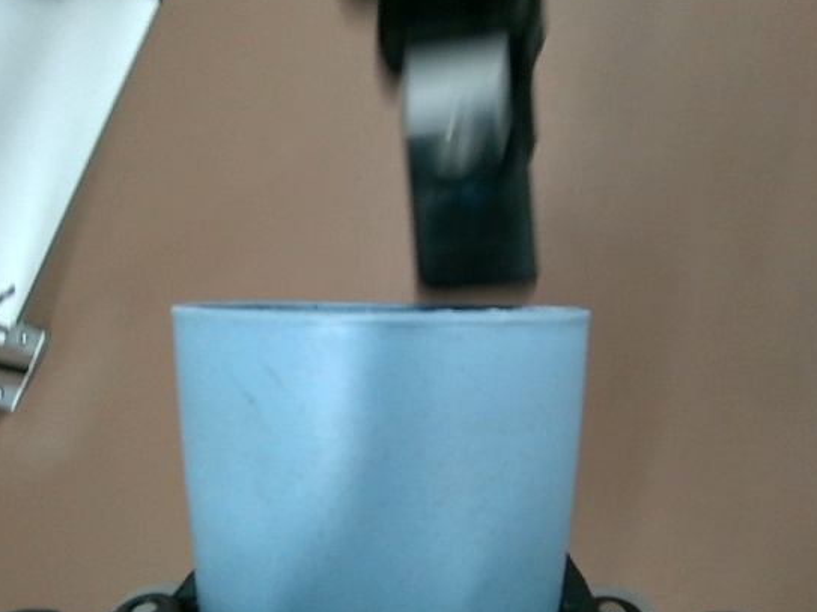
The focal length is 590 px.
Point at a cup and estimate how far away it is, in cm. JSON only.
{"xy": [381, 451], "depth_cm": 10.9}
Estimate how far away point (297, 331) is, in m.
0.11
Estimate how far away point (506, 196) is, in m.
0.18
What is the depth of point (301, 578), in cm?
10.7
